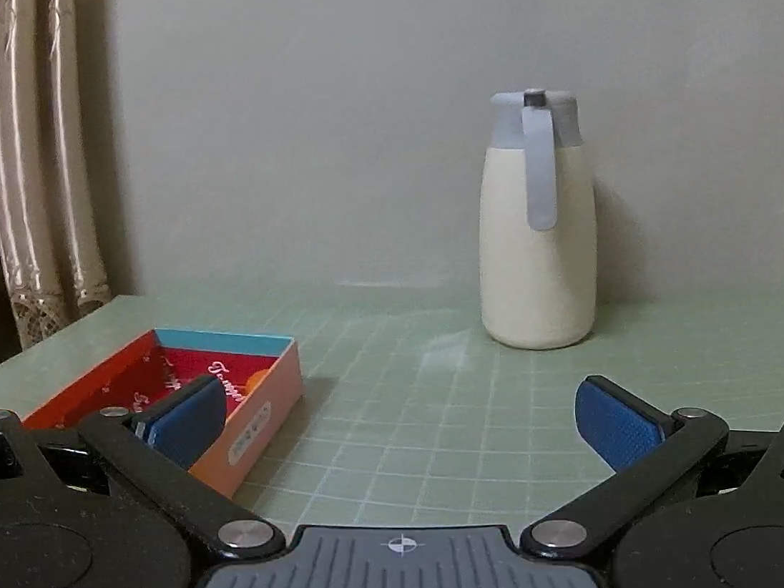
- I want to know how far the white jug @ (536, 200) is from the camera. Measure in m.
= 0.470
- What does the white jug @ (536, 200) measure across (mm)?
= 121
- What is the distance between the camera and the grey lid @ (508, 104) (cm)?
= 51.3
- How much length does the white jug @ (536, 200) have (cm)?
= 26.4
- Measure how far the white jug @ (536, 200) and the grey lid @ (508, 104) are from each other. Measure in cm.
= 11.0
